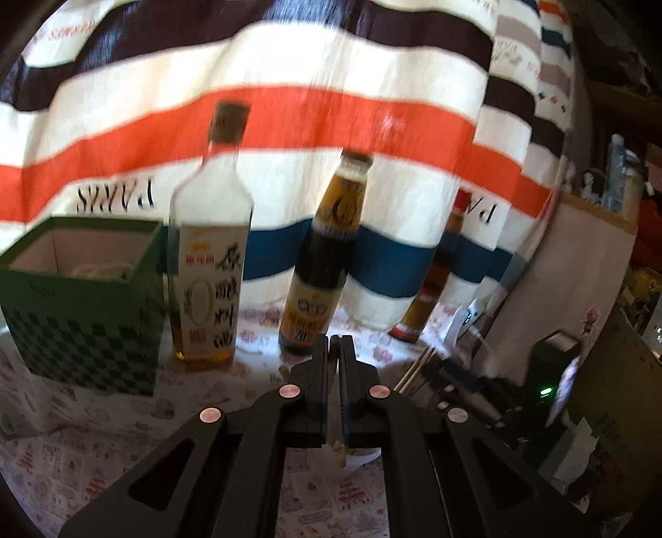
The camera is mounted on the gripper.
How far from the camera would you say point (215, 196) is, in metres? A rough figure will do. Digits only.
0.17
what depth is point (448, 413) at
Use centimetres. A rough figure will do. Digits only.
6
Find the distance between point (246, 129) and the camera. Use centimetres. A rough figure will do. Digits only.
18
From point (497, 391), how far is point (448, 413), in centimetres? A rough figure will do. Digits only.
19
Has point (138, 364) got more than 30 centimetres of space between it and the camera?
no
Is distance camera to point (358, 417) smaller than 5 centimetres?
no
